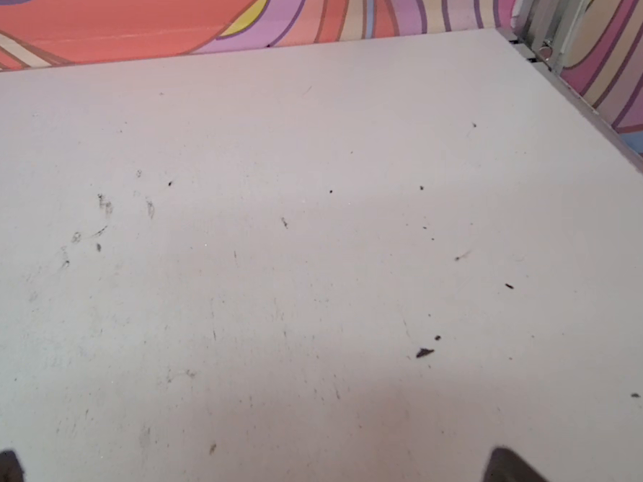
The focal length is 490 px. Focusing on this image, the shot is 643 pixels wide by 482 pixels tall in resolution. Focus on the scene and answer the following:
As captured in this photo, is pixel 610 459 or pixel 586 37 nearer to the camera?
pixel 610 459

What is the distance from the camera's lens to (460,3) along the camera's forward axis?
0.420 meters

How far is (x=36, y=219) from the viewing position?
0.793 feet

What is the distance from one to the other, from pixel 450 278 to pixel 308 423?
9.3cm

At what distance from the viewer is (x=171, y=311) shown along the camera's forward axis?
21.2 centimetres

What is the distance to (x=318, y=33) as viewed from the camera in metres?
0.408

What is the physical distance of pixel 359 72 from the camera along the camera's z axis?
35.2 centimetres

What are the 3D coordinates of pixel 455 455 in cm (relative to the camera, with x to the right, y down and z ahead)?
(4.5, 7.0, 18.5)

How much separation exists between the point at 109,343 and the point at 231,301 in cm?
5.5

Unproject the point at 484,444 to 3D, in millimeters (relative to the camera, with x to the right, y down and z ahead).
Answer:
(56, 67, 189)

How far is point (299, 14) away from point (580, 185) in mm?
242

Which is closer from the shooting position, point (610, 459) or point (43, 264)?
point (610, 459)

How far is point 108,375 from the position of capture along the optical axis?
0.626 feet

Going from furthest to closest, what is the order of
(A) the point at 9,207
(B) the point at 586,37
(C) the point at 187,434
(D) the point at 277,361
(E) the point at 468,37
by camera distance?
(B) the point at 586,37
(E) the point at 468,37
(A) the point at 9,207
(D) the point at 277,361
(C) the point at 187,434

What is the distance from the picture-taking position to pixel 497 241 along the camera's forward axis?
0.254 m

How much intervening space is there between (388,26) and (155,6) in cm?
19.8

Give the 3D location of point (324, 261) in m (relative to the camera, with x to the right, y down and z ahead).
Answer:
(-0.001, 0.008, 0.238)

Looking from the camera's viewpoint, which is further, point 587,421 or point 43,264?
point 43,264

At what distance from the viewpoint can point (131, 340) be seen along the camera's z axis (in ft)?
0.662

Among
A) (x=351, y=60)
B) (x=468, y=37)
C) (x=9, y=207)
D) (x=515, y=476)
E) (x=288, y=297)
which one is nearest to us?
(x=515, y=476)

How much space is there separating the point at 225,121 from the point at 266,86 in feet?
0.155

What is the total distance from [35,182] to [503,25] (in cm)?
40.1

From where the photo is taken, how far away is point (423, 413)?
0.194 metres
